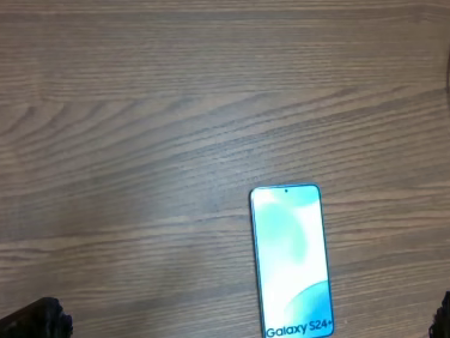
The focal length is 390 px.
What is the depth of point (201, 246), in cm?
38.3
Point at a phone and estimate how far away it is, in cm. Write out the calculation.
Pixel: (287, 224)
Edge pixels: (256, 267), (327, 261)
Size in pixels = √((327 − 256)² + (267 − 261)²) = 71 px
Physical size ≈ 7.6 cm
Depth = focal length × physical size ÷ size in pixels = 390 × 7.6 ÷ 71 = 41.7 cm
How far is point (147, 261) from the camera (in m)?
0.369
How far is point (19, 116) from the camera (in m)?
0.354
